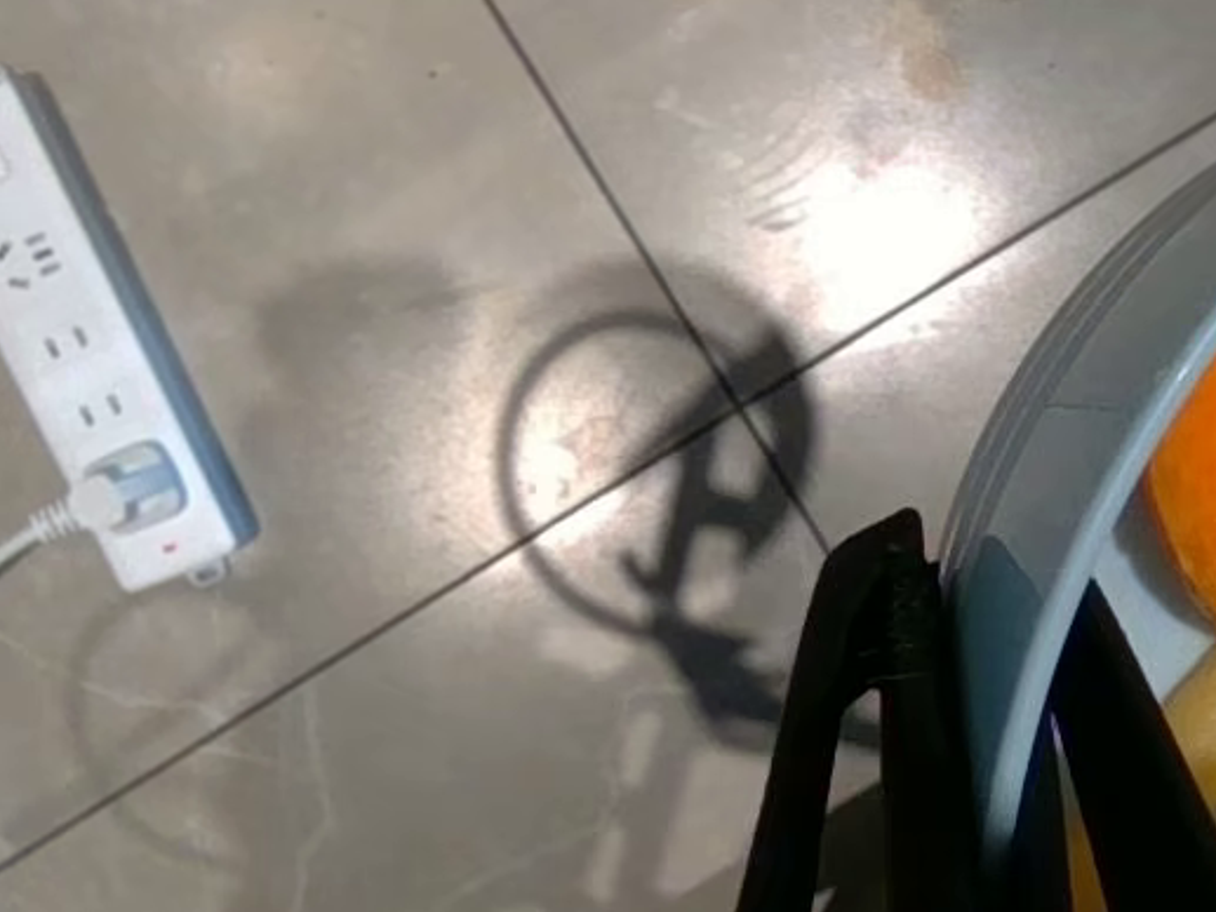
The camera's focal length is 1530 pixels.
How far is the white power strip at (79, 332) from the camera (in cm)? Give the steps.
Actual size ≈ 6.3 cm
Endpoints: (8, 368), (147, 299)
Size in the image = √((147 - 8)² + (368 - 299)²) = 155 px
Depth = focal length · actual size / size in the image = 1530 · 6.3 / 155 = 62.2 cm
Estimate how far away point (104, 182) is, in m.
0.650
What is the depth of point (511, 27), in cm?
65.0
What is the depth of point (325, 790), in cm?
71.6
